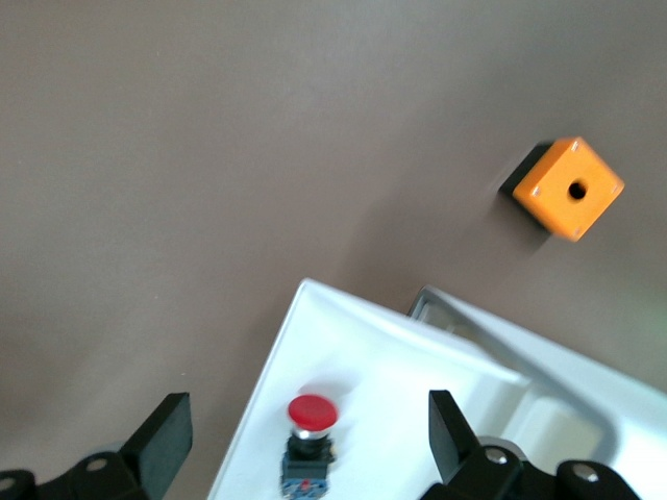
how far do I still have to push forward to be even with the button
Write numbers in words.
twelve centimetres

Along the gripper's axis, how far is the orange box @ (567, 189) ahead of the jaws? Write numbers in words.
twenty-five centimetres

sideways move needed to align with the orange box? Write numbers in words.
right: twenty-five centimetres

Up or down from the gripper's aim in the wrist cam: how far to the button? Write numbers in words.
down: seven centimetres

